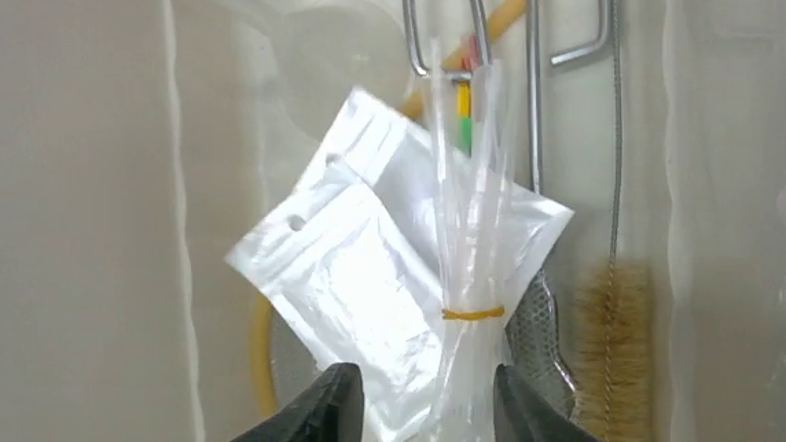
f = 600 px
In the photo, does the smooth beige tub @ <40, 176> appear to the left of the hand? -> Yes
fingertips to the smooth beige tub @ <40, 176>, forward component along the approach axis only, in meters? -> Approximately 0.059 meters
